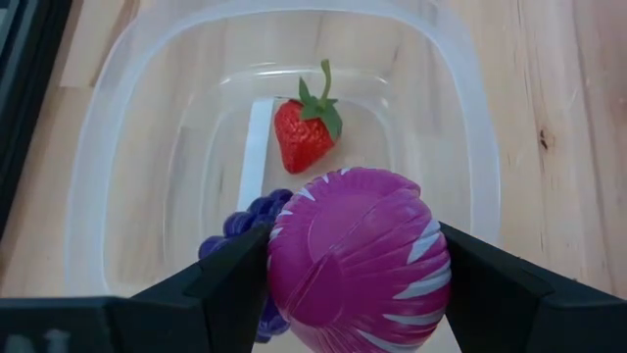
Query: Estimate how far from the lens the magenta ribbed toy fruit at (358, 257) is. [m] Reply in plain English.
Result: The range from the camera to the magenta ribbed toy fruit at (358, 257) is 0.075 meters.
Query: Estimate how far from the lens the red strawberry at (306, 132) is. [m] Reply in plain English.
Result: The range from the camera to the red strawberry at (306, 132) is 0.141 meters.
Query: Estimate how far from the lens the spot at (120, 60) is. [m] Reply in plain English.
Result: The range from the camera to the spot at (120, 60) is 0.155 meters.
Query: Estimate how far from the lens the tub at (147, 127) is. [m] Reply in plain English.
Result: The range from the camera to the tub at (147, 127) is 0.187 meters.
